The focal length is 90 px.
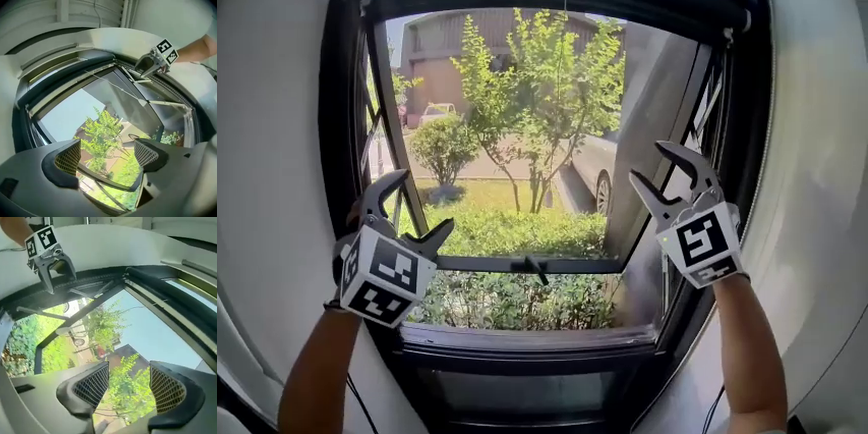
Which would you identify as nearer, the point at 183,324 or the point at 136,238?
the point at 183,324

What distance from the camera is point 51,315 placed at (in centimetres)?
53.2

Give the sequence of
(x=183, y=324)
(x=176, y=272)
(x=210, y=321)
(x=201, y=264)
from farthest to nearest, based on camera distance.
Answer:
(x=176, y=272) > (x=201, y=264) > (x=183, y=324) > (x=210, y=321)

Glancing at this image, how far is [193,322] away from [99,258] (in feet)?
1.733

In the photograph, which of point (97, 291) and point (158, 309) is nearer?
point (158, 309)

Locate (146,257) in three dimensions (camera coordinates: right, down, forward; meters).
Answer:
(0.245, -0.466, 0.485)

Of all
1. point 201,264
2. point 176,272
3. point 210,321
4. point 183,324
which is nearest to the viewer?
point 210,321

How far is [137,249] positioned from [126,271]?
0.165 m

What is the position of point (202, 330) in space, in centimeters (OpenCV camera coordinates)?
(27.0, 2.1, 17.9)

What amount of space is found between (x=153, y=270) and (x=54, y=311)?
0.755 metres

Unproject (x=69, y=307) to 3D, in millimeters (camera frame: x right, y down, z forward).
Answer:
(-248, -107, 554)

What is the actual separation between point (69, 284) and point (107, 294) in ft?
0.745

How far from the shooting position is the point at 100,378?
0.319ft

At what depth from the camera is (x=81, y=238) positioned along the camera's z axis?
326 millimetres

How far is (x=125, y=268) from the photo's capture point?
1.622 ft

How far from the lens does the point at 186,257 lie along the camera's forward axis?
0.536 meters

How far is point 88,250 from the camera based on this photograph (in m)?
0.377

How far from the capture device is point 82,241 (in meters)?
0.340

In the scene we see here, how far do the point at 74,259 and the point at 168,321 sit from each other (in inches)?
20.65

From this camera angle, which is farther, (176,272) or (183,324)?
(176,272)

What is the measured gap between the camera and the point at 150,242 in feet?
1.344

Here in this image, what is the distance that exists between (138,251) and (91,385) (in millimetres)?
665

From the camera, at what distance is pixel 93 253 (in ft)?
1.304
